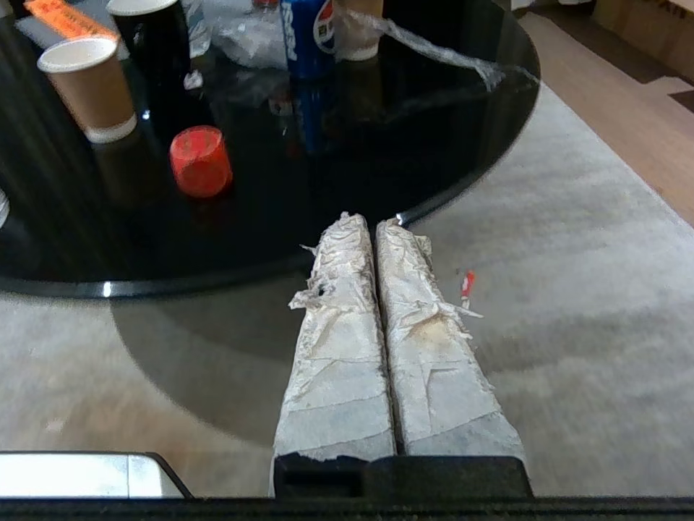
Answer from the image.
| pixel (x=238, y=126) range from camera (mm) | 545 |
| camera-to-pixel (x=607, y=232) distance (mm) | 1010 |
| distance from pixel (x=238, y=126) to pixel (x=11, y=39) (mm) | 529 |
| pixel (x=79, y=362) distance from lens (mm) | 831 |
